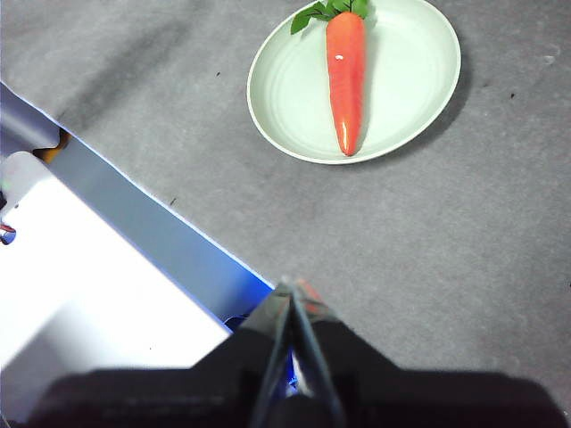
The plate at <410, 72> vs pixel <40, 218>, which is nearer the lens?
The plate at <410, 72>.
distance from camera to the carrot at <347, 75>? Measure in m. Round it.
0.36 m.
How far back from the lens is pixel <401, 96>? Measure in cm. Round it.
38 cm.
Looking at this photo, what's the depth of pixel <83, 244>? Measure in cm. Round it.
42 cm.
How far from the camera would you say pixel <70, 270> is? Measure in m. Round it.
0.41 m.
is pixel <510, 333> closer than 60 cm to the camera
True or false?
True.
